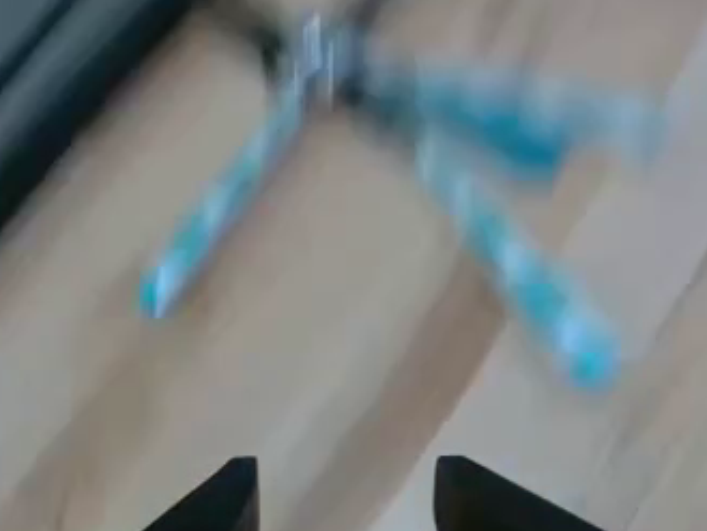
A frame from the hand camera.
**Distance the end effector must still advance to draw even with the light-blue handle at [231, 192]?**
0.209 metres

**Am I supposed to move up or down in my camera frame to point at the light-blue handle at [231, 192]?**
Up

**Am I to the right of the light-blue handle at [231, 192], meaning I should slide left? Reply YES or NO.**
YES

